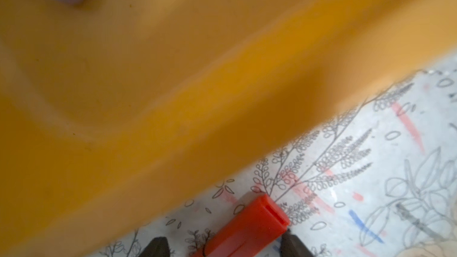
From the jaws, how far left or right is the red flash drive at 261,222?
Right: 0.7 inches.
